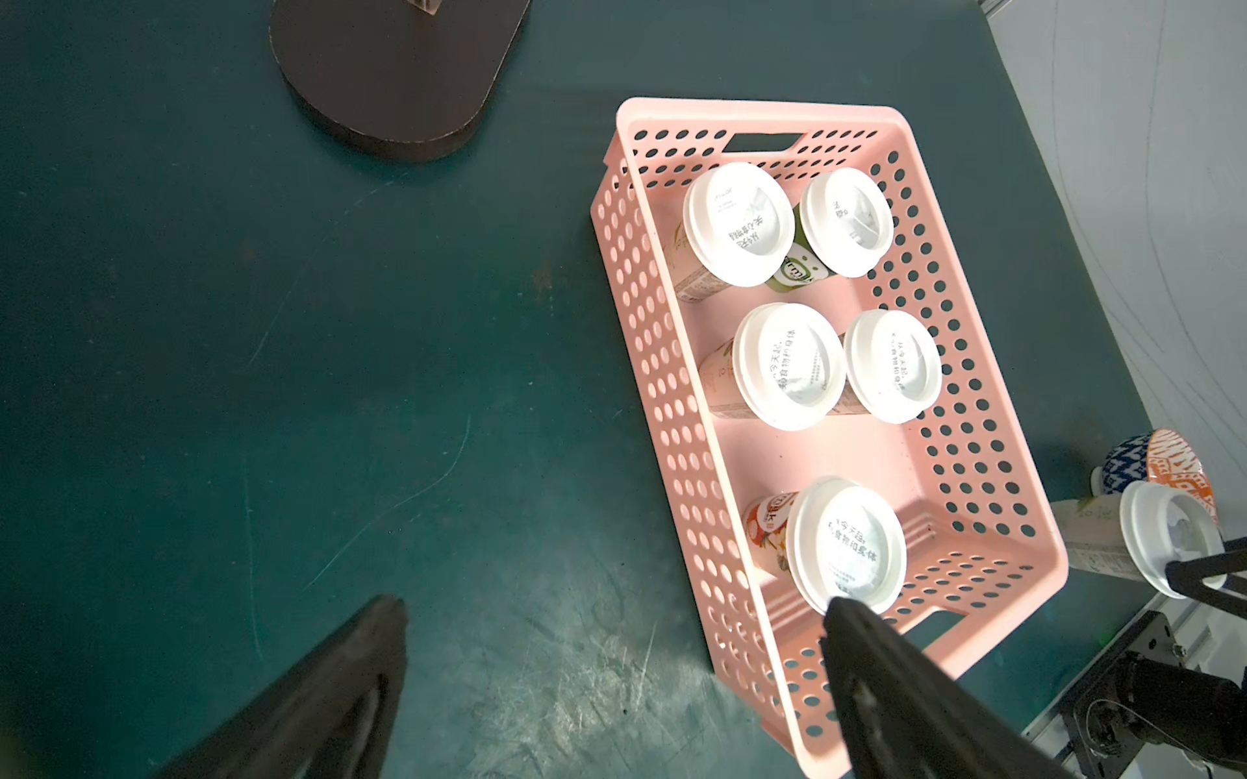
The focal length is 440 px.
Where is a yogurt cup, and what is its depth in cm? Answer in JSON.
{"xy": [773, 374], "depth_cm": 26.5}
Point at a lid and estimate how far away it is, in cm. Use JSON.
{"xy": [846, 215], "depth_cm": 29.5}
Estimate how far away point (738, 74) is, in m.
0.39
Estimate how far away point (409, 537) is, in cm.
23.3
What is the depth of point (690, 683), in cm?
27.1
